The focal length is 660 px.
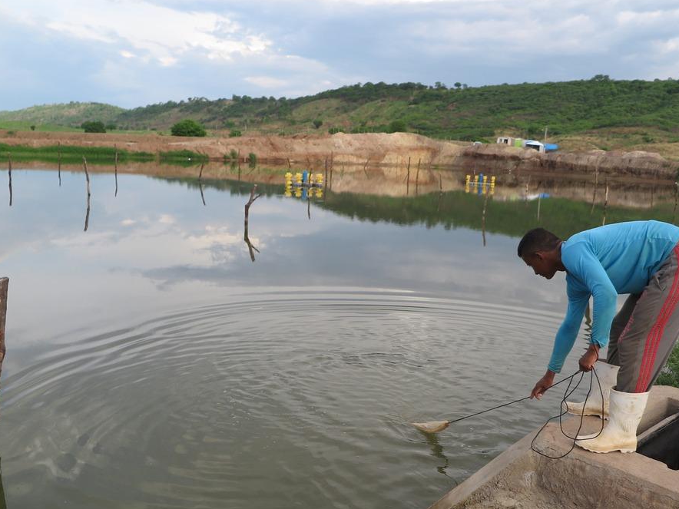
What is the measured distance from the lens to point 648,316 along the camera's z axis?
12.6 feet

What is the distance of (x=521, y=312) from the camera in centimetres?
1081

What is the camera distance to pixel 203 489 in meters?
5.08

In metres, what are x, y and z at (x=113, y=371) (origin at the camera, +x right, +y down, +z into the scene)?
(-2.53, 1.31, 7.41)

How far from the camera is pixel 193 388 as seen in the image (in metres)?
7.00

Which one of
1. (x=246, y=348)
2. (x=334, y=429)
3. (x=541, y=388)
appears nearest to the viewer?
(x=541, y=388)

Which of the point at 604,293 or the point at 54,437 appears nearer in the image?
the point at 604,293

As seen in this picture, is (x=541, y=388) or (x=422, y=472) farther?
(x=422, y=472)

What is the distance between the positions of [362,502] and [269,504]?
703mm

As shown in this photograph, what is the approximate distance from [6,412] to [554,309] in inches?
330

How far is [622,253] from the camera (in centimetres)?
391

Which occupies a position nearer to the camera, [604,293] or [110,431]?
[604,293]

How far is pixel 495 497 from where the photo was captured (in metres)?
4.14

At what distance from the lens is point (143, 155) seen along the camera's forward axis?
5166 cm

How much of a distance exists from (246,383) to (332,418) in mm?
1261

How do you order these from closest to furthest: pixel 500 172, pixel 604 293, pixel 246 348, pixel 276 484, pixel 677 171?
1. pixel 604 293
2. pixel 276 484
3. pixel 246 348
4. pixel 677 171
5. pixel 500 172

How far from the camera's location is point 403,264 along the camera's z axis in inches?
591

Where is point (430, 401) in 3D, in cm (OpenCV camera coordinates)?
(97, 156, 688)

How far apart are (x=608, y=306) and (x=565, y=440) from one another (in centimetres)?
101

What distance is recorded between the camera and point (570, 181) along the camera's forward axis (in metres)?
49.9

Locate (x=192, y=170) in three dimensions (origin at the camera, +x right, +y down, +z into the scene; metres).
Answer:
(-10.24, -5.83, 46.28)

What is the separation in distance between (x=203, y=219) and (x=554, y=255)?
61.2ft

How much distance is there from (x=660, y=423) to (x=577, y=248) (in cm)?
182
